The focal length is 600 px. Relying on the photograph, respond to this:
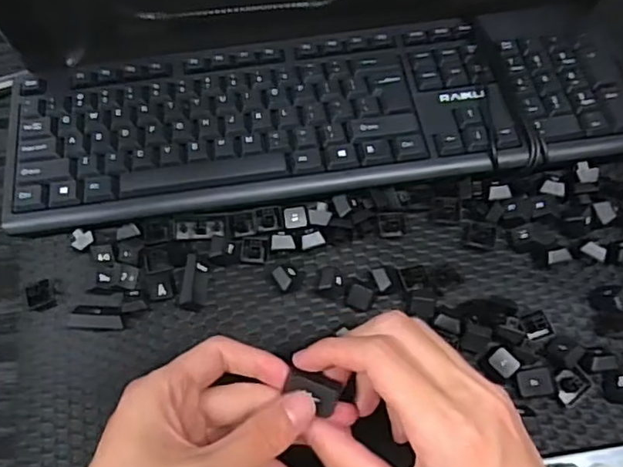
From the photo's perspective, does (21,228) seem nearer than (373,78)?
Yes

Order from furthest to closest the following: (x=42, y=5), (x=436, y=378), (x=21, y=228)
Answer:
(x=42, y=5) > (x=21, y=228) > (x=436, y=378)

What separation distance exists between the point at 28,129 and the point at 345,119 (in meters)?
0.225

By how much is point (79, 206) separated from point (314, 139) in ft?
0.548

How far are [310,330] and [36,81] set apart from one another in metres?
0.275

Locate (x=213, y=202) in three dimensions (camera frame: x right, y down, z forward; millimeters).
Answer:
(-66, -21, 404)

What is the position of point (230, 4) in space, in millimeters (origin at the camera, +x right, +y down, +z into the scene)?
(-145, -406, 1064)

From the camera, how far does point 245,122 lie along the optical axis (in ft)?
1.393

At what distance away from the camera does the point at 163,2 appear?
1.033 metres

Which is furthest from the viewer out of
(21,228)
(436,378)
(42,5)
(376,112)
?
(42,5)

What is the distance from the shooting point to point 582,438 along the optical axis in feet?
1.214

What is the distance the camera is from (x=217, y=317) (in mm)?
389

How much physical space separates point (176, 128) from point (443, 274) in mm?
208

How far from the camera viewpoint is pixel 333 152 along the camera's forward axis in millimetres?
415

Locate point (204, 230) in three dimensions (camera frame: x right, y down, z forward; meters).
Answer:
(-0.073, -0.002, 0.409)

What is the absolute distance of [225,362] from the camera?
0.296m

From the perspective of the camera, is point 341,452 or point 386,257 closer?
point 341,452

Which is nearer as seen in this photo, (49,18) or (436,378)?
(436,378)

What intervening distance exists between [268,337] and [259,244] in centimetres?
6.2

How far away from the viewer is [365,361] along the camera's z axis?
265mm

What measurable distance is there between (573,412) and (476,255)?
11.2 centimetres

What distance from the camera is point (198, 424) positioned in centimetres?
28.8

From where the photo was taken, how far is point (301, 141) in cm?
41.9
